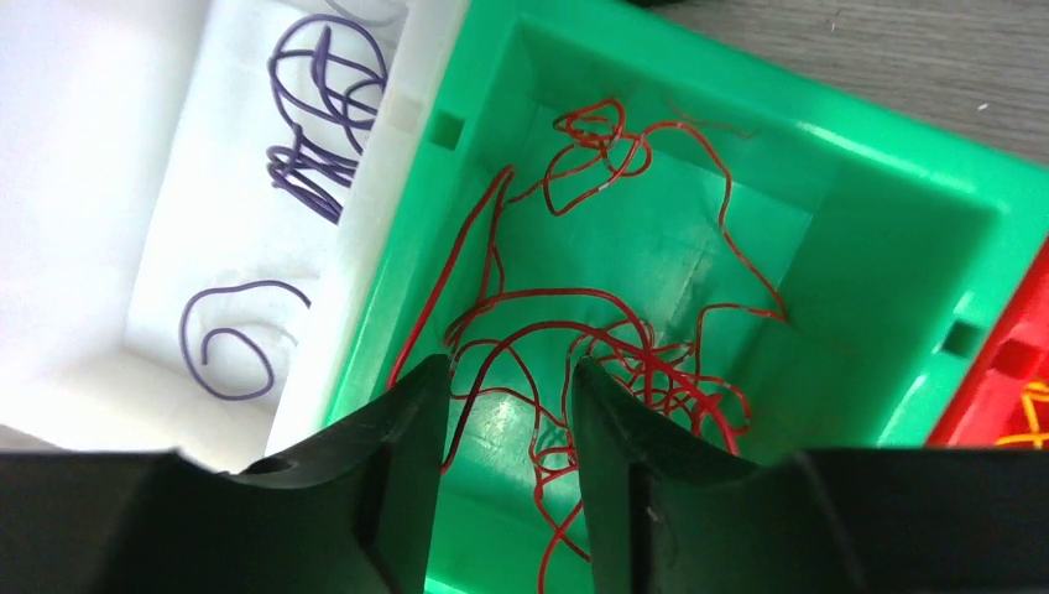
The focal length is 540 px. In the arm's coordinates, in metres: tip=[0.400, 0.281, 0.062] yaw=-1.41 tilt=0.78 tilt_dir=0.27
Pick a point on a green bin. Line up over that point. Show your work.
Green bin: pixel (866, 285)
Spot straight below the gripper: (521, 344)
Error right in the picture ≈ 0.094 m
Error up in the picture ≈ 0.023 m
Picture right, in the arm's axes = (cos(yaw), sin(yaw)) = (cos(-1.41), sin(-1.41)) = (0.160, -0.987)
Picture up, in the arm's axes = (-sin(yaw), cos(yaw)) = (0.987, 0.160)
Move = error right × picture right + error up × picture up = 0.094 × (0.160, -0.987) + 0.023 × (0.987, 0.160) = (0.038, -0.089) m
New position = tip + move = (0.400, 0.281) + (0.038, -0.089) = (0.438, 0.192) m
Distance to move = √(0.038² + (-0.089)²) = 0.097 m
Lined up to begin with (within 0.02 m)? 0.097 ≥ 0.02, so no
